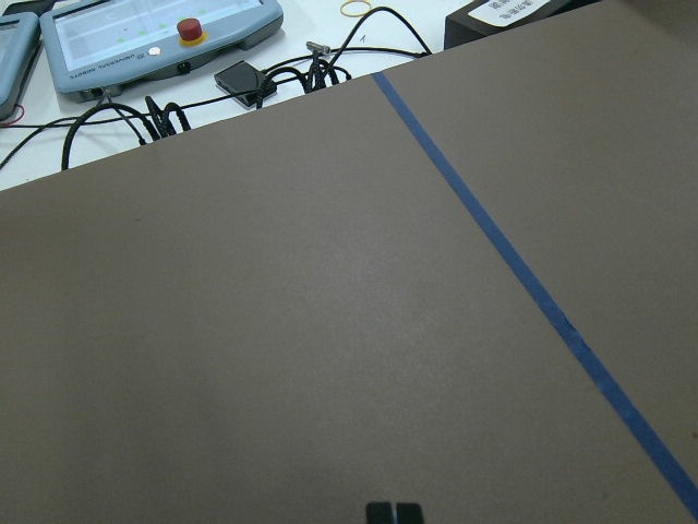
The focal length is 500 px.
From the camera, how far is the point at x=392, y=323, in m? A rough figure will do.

roughly 0.29 metres

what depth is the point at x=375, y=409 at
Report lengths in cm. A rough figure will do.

roughly 26 centimetres

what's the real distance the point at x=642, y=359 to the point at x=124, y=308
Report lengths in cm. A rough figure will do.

roughly 30 centimetres

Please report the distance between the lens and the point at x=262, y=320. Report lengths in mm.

roughly 299 millimetres

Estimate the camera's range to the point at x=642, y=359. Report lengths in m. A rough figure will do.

roughly 0.26 metres

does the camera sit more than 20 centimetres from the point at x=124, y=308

yep

